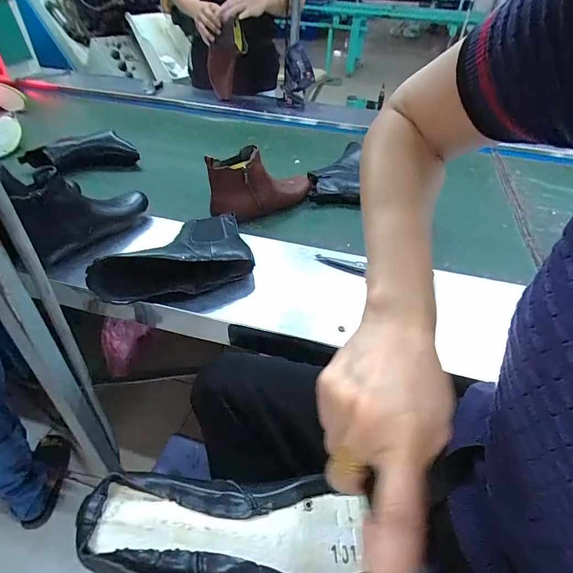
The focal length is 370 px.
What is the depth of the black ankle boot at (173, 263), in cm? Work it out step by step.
Opposite edges: (97, 296), (243, 239)
Actual size ~ 26.3 cm
Size in pixels = sqrt((243 - 97)**2 + (296 - 239)**2) = 157 px
Depth = focal length * actual size / size in pixels = 370 * 26.3 / 157 = 62.0 cm
